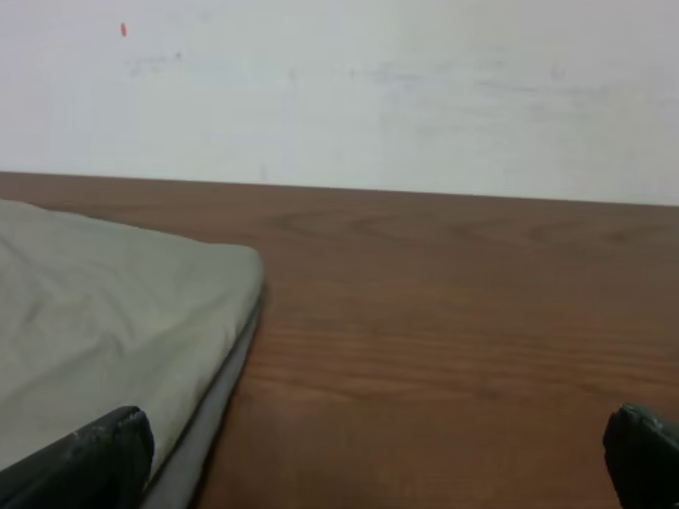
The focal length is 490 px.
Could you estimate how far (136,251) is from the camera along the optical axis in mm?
360

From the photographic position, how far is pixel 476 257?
0.49m

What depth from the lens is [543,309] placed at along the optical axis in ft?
1.36

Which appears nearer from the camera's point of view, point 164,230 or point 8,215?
point 8,215

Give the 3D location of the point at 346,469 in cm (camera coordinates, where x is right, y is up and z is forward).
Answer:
(0.5, -12.2, 27.4)

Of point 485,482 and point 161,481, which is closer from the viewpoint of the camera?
point 161,481

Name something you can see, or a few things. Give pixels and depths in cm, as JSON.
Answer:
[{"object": "white wall", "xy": [421, 79], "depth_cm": 55.4}]

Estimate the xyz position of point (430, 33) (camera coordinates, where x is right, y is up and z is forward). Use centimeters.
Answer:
(10.1, 24.4, 53.0)

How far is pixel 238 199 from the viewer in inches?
22.53

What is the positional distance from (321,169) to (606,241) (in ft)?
1.15

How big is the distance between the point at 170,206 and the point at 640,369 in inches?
18.89

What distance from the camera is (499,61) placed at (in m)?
0.54

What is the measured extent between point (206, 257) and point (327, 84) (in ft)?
0.93

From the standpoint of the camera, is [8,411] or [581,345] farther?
[581,345]

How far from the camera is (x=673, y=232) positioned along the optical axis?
0.57 m

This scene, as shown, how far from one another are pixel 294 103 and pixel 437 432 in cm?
40.7

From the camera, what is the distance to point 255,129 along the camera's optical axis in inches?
22.87

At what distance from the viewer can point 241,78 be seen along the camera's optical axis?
0.55m
